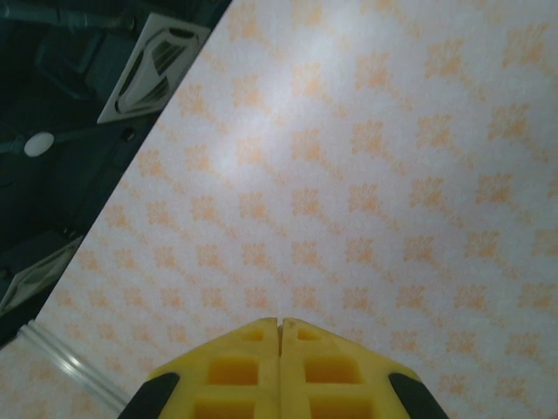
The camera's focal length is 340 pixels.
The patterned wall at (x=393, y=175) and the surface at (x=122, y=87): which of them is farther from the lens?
Comparing how far the patterned wall at (x=393, y=175) and the surface at (x=122, y=87) are from the camera, the farther is the surface at (x=122, y=87).
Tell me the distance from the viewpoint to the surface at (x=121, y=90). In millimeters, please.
The estimated depth of the surface at (x=121, y=90) from the camera is 2611 millimeters.
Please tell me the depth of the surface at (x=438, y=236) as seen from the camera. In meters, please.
From where the picture was taken, the surface at (x=438, y=236) is about 0.538 meters away.
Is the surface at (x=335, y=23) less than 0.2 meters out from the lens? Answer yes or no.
no
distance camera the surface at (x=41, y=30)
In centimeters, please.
The surface at (x=41, y=30) appears at a camera distance of 233.1 centimeters.
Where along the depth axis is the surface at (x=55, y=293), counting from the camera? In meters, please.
The surface at (x=55, y=293) sits 0.778 meters from the camera.
